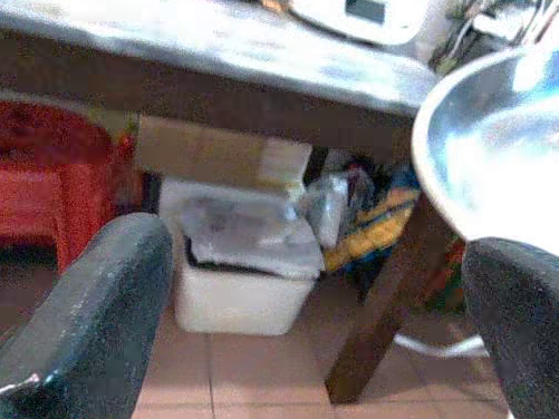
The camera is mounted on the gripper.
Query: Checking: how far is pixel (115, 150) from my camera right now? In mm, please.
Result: About 811 mm.
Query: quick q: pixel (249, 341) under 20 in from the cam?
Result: nope
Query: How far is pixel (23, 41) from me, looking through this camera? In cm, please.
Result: 47.7 cm from the camera.
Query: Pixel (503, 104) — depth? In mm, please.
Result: That's 228 mm.
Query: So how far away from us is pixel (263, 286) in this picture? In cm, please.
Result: About 98.7 cm from the camera.
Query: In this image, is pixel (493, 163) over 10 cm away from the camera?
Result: yep
